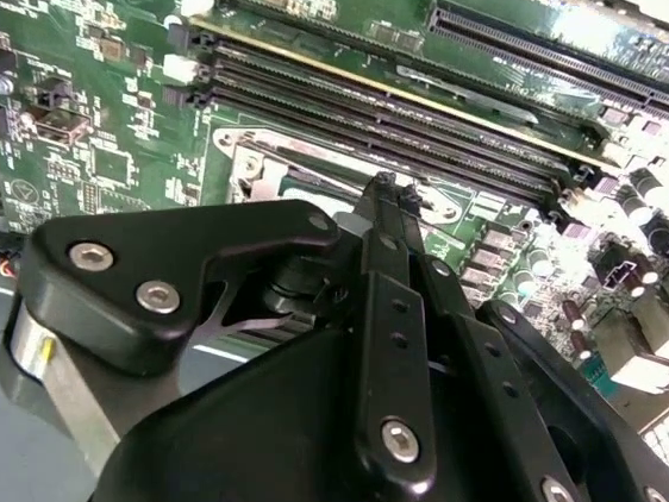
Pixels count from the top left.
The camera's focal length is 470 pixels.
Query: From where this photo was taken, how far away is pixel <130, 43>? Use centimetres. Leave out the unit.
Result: 16.7
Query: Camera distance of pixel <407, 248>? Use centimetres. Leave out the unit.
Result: 12.7
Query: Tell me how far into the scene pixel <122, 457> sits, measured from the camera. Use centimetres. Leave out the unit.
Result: 5.5
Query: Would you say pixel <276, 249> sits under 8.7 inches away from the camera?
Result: yes
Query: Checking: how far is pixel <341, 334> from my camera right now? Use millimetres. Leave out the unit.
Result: 87
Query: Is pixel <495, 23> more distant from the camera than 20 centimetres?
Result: no
